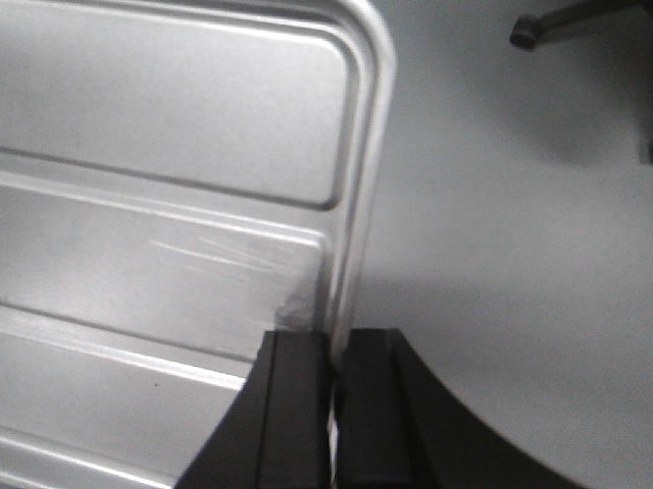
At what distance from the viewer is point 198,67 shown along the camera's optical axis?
108mm

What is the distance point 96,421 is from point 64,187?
0.067m

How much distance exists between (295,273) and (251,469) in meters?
0.052

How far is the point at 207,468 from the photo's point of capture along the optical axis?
0.067m

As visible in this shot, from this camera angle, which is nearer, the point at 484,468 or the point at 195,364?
the point at 484,468

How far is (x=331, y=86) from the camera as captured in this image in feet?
0.341

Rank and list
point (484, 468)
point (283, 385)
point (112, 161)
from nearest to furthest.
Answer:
point (484, 468) < point (283, 385) < point (112, 161)

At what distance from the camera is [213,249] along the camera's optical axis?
0.119 metres

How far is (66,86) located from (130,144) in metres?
0.019

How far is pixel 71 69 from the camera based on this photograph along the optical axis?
11.4cm

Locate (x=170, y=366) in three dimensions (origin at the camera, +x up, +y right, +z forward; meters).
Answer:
(-0.037, -0.041, 0.134)

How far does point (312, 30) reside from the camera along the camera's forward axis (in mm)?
100

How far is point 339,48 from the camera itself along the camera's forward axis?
101mm

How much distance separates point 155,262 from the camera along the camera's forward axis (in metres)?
0.124

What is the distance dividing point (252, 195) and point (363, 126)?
29mm

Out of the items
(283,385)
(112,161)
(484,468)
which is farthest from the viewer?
(112,161)

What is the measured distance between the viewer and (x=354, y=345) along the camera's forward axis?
0.338 feet

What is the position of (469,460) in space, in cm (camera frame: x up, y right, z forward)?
(-3.1, 1.9, 6.6)

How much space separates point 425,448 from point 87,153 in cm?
9.7

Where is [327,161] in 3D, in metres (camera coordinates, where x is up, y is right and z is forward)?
(0.014, 0.000, 0.108)

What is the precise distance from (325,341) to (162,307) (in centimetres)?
4.6

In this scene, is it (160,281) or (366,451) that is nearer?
(366,451)
